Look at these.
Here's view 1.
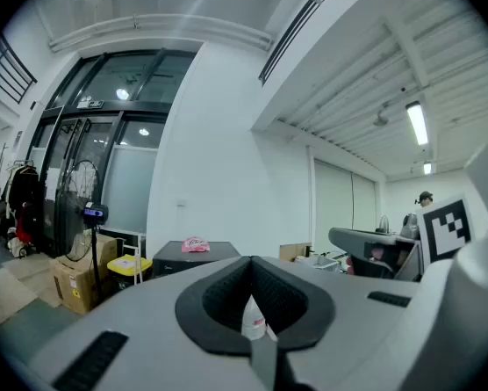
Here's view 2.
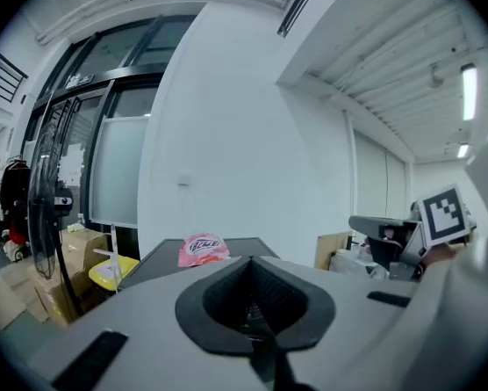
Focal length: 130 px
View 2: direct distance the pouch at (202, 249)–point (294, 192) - 3 ft
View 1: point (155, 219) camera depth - 4 ft
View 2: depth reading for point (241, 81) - 4 ft
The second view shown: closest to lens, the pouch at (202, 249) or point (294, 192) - the pouch at (202, 249)
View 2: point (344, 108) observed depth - 5 ft
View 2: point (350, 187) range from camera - 5 ft
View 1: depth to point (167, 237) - 5 ft
